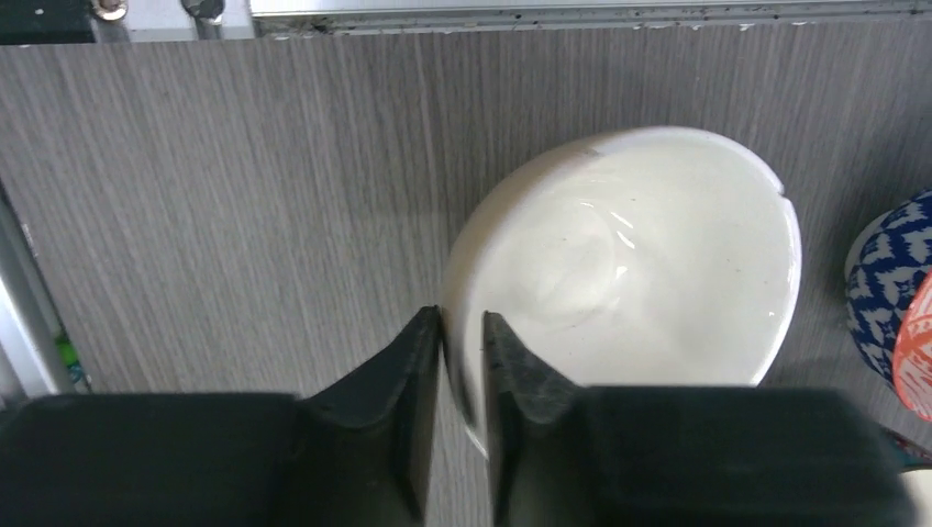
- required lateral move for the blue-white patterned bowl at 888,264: right
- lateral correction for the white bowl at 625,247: right
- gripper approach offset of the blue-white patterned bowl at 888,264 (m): 0.037
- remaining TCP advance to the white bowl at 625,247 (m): 0.036
